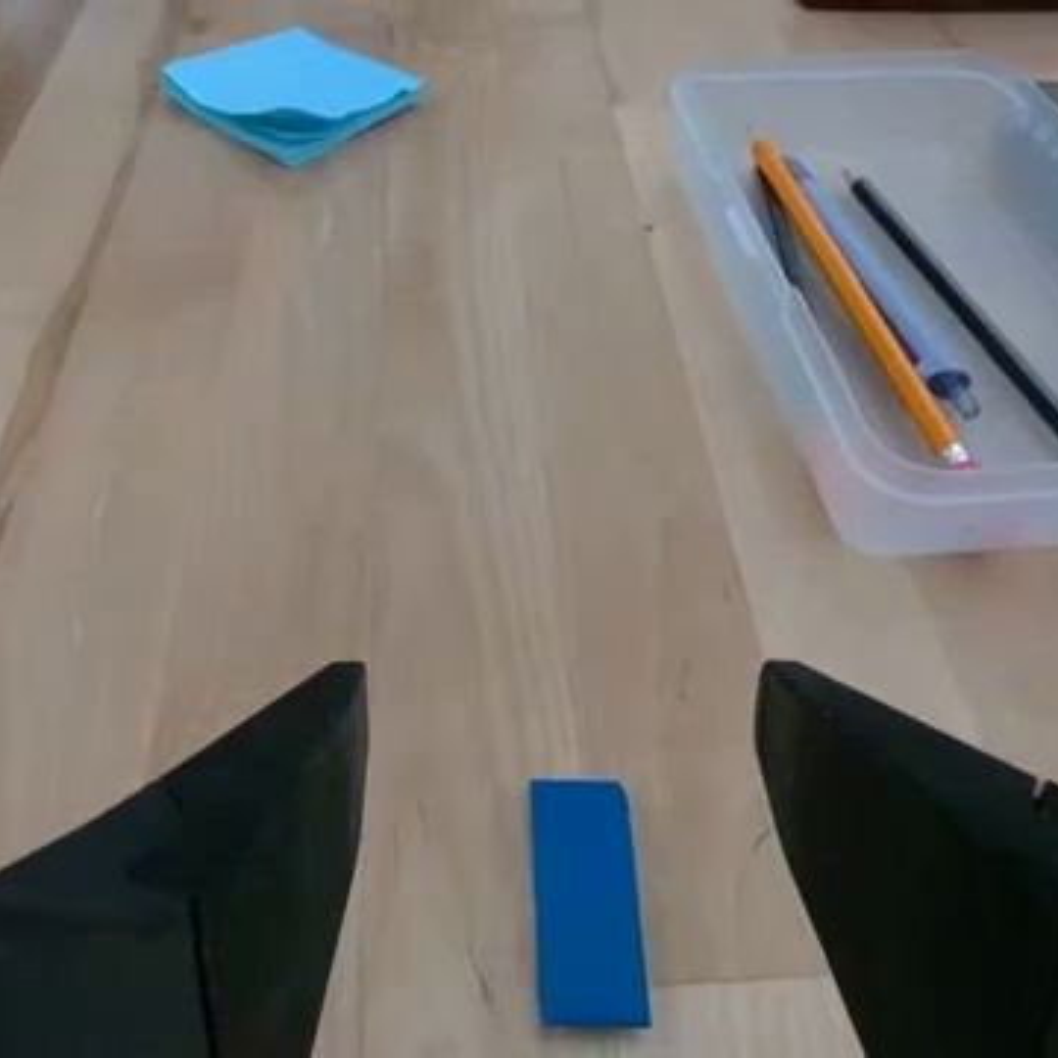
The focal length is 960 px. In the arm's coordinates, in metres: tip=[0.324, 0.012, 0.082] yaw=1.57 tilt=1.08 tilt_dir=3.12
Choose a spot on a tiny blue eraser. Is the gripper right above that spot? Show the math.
Tiny blue eraser: at (586, 900)
Where the gripper would land: (502, 961)
Error right in the image ≈ 0.016 m
Error up in the image ≈ 0.010 m
Image right, in the arm's axes = (cos(yaw), sin(yaw)) = (cos(1.57), sin(1.57)) = (0.001, 1.000)
Image up, in the arm's axes = (-sin(yaw), cos(yaw)) = (-1.000, 0.001)
Move = error right × image right + error up × image up = 0.016 × (0.001, 1.000) + 0.010 × (-1.000, 0.001) = (-0.010, 0.016) m
New position = tip + move = (0.324, 0.012) + (-0.010, 0.016) = (0.314, 0.028) m
Distance to move = √((-0.010)² + 0.016²) = 0.019 m
Lined up (within 0.02 m)? 0.019 < 0.02, so yes
